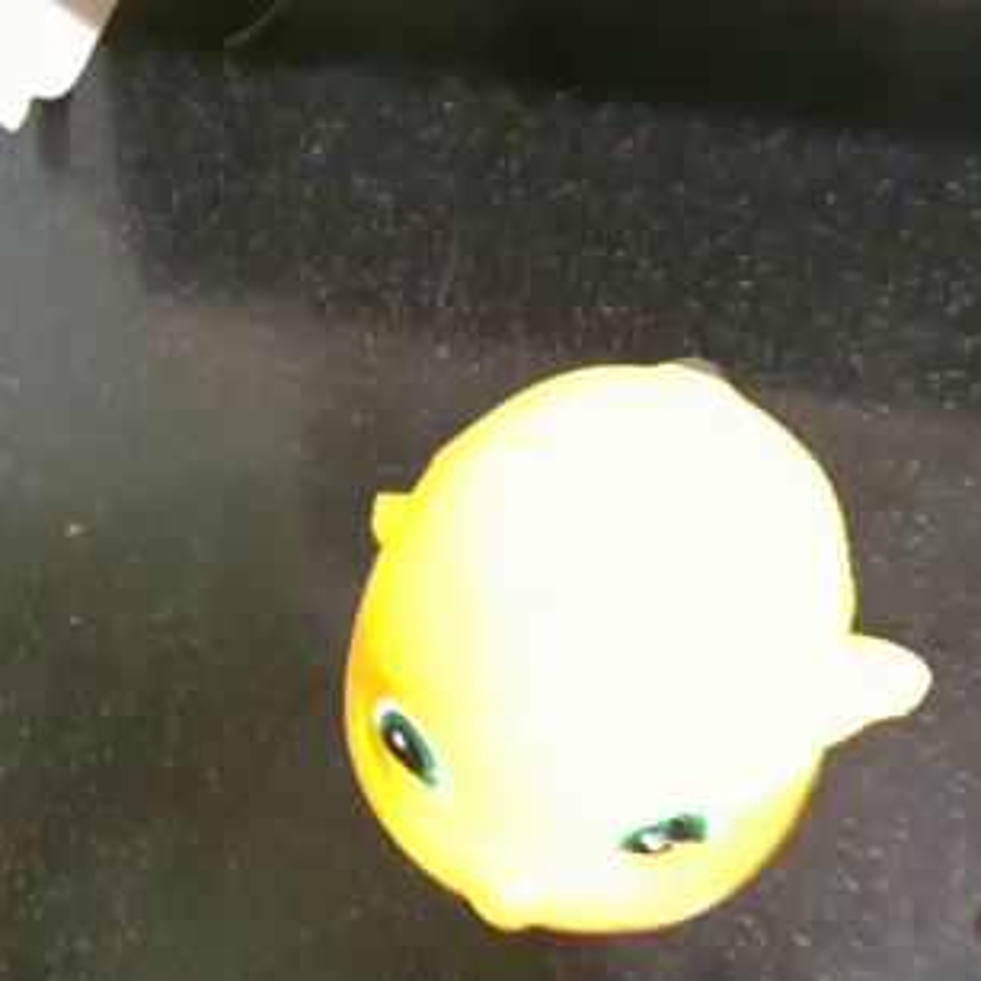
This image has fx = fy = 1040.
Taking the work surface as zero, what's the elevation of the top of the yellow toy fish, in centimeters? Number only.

13.7

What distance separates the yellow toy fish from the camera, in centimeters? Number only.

10.7

